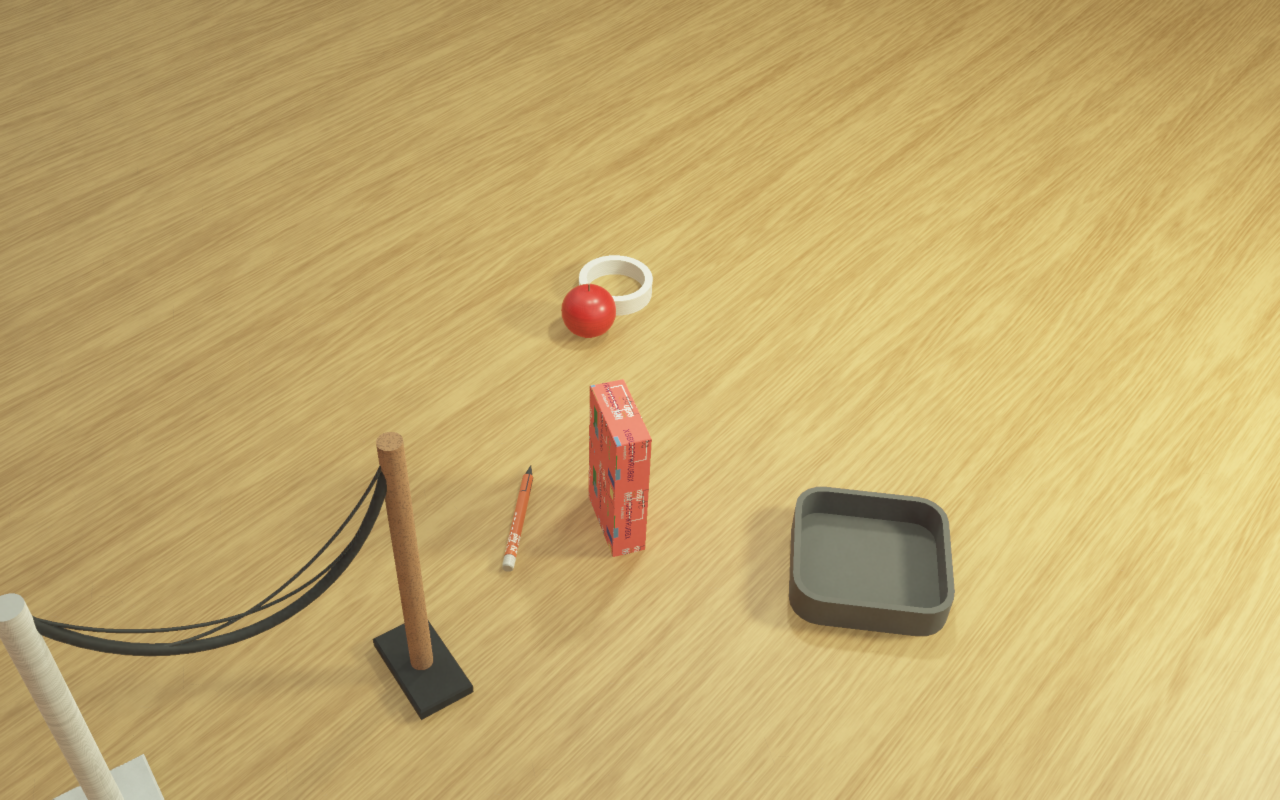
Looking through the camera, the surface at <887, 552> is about 1.3 metres away.
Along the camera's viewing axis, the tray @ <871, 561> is 1.3 metres out.
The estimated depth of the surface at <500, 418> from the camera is 1.5 metres.
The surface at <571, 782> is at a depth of 1.1 metres.
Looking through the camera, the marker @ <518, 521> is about 1.3 metres away.
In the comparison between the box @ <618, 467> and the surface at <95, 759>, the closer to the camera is the surface at <95, 759>.
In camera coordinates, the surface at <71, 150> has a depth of 1.8 metres.
